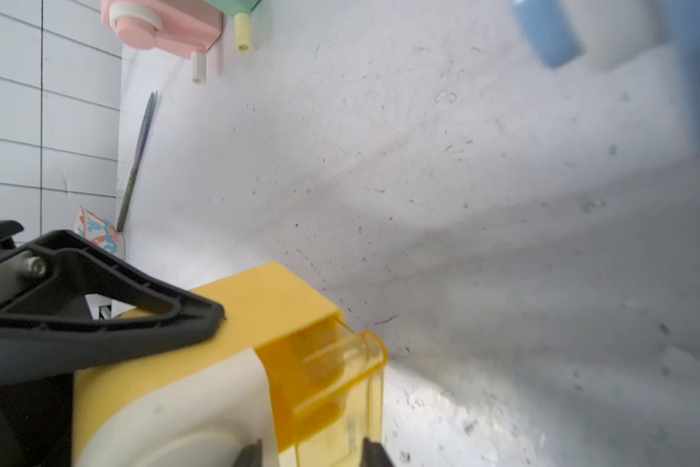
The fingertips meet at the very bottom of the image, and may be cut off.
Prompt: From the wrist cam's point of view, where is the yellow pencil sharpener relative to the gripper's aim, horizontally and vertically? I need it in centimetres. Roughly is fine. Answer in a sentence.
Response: Move 1 cm left and 2 cm up to align with the yellow pencil sharpener.

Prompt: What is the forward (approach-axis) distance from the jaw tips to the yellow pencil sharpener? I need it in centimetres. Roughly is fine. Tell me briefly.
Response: Estimated 1 cm.

